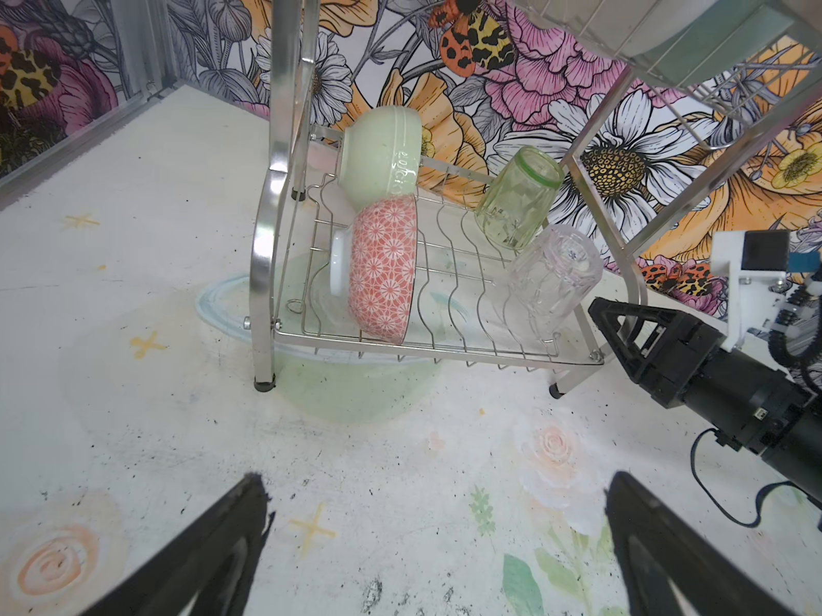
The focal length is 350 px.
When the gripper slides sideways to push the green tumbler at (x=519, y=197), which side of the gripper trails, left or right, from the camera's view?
left

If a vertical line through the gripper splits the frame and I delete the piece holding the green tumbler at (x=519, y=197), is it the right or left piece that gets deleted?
right

